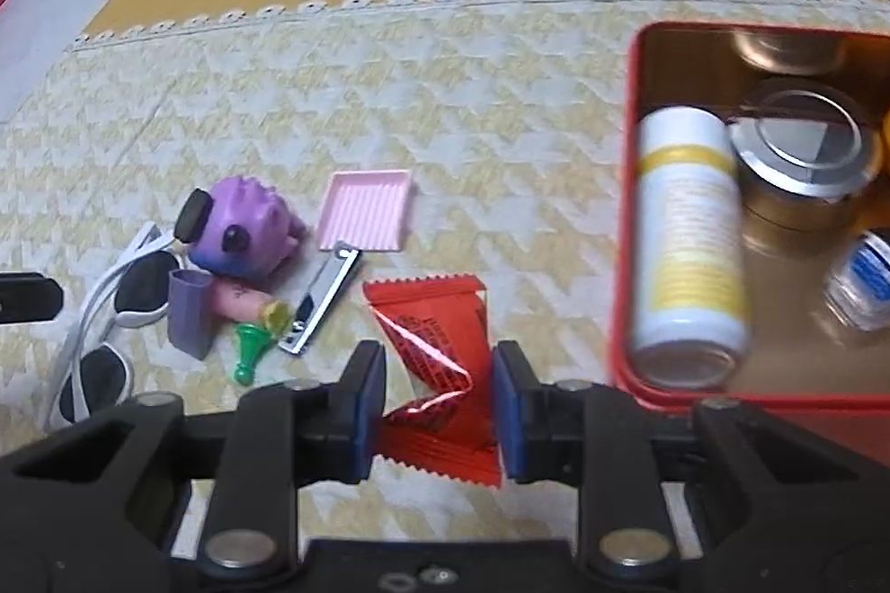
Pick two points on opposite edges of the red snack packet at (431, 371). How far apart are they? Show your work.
True span ≈ 4.2 cm
Opposite edges: (423, 280), (441, 474)
Apparent span = √((441 − 423)² + (474 − 280)²) = 195 px
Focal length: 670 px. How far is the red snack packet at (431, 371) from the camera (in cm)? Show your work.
Depth = focal length × true span ÷ apparent span = 670 × 4.2 ÷ 195 = 14.4 cm
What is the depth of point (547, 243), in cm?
29.8
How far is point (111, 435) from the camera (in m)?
0.079
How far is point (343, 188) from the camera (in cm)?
33.9
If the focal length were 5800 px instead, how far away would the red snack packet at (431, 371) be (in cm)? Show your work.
Depth = focal length × true span ÷ apparent span = 5800 × 4.2 ÷ 195 = 124.9 cm
